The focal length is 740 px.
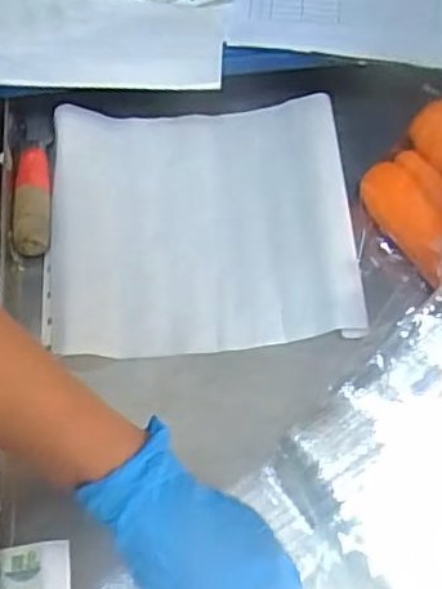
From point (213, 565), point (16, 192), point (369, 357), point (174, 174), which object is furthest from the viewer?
point (174, 174)

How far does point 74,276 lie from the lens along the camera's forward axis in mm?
543

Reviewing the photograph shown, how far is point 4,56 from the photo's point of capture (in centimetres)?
55.1

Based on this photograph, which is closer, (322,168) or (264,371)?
(264,371)

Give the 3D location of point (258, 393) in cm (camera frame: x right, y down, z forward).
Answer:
(2.6, 6.9, 50.8)

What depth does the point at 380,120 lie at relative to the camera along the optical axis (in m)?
0.62

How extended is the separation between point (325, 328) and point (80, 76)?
252 millimetres

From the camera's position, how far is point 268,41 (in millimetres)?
569

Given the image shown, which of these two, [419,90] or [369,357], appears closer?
[369,357]

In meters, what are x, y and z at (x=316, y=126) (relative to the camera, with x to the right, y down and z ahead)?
(0.078, -0.136, 0.612)

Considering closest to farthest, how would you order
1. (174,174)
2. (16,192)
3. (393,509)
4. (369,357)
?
1. (393,509)
2. (369,357)
3. (16,192)
4. (174,174)

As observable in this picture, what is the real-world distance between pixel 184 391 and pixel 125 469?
15.5 cm

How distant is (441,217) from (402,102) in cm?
12.3

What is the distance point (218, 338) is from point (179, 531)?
0.605ft

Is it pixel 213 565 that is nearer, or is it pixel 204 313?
pixel 213 565

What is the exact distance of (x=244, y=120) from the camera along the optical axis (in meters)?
0.62

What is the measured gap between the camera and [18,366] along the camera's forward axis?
0.34m

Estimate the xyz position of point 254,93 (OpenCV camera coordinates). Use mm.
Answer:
(27, -162, 610)

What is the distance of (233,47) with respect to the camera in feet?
1.87

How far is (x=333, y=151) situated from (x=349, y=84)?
53mm

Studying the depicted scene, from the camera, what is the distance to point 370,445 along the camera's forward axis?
0.45 metres

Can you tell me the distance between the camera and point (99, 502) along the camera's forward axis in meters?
0.36

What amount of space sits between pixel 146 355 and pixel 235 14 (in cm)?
27.8
